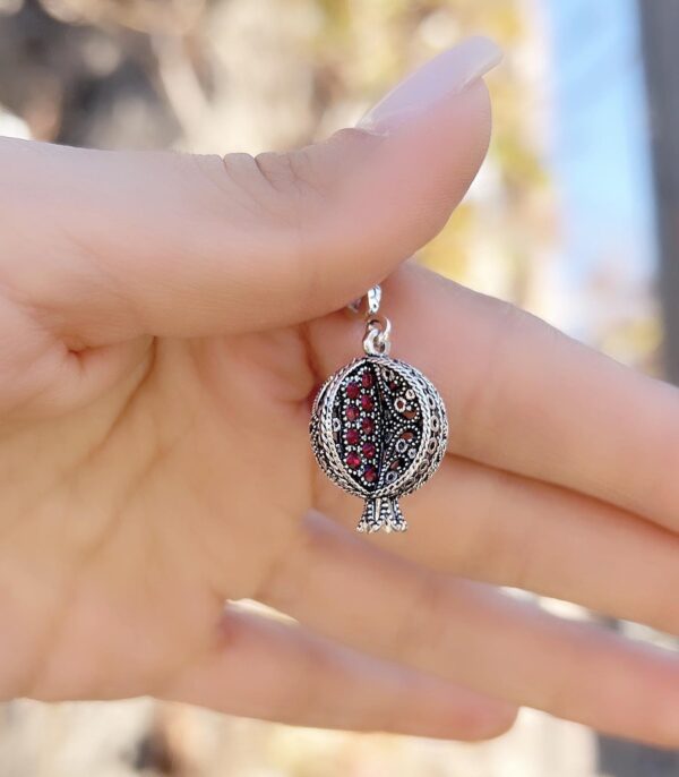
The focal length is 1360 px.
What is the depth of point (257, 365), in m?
0.18
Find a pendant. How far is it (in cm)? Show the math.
Pixel: (378, 427)
Opposite edges: (374, 289), (385, 529)
Apparent size = sqrt((385 - 374)**2 + (529 - 289)**2) = 240 px
Physical size ~ 3.0 cm
Distance from the camera = focal length * physical size / apparent size = 1360 * 3.0 / 240 = 17.0 cm
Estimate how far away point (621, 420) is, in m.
0.18
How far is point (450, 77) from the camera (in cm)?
15.8
